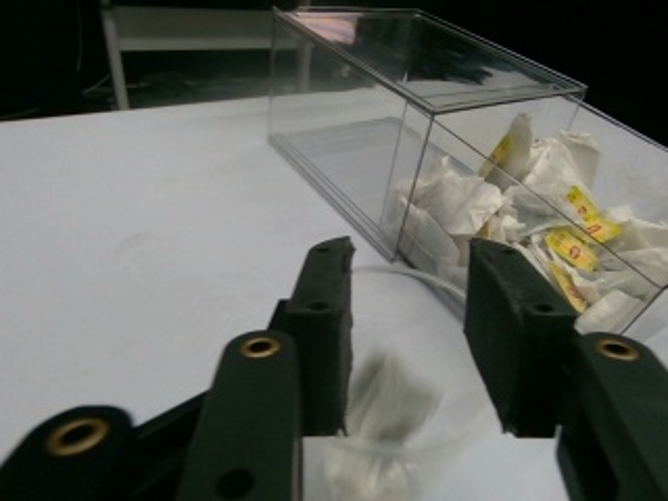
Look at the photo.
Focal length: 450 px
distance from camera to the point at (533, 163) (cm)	30.1
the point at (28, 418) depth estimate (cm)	20.4
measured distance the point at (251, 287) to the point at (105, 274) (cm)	8.4
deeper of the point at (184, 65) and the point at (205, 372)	point at (184, 65)
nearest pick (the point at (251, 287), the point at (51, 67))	point at (251, 287)
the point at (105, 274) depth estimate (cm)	27.2
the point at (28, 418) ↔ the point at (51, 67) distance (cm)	152.1
